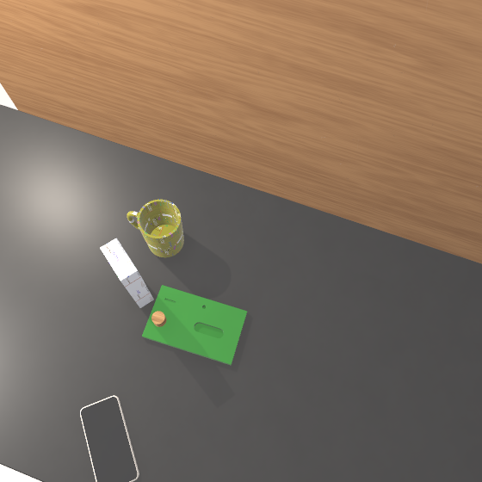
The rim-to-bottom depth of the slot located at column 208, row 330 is 1.0 centimetres.
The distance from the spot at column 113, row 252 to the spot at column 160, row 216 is 19.1 centimetres.
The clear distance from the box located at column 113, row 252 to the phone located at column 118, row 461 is 16.4 centimetres.
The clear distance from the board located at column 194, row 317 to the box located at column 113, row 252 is 0.6 centimetres.
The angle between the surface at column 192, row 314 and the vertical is 90°.
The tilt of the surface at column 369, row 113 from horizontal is 90°.
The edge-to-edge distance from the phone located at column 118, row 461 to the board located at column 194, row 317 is 11.2 centimetres.
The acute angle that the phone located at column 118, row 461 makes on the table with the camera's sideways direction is 68°.
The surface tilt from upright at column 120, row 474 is 90°.
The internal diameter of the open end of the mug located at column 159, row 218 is 7.2 centimetres.
